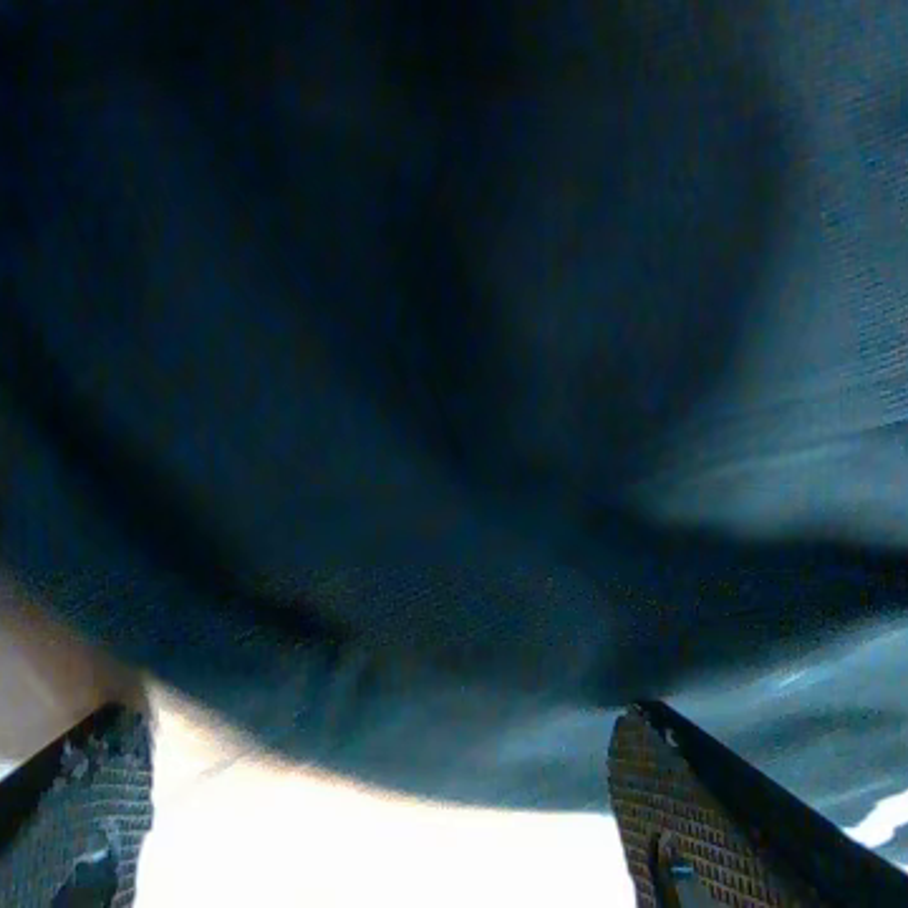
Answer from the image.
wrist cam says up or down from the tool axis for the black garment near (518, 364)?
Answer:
Up
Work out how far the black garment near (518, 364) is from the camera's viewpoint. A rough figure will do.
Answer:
Approx. 0.09 metres
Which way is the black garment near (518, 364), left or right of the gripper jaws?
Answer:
Right
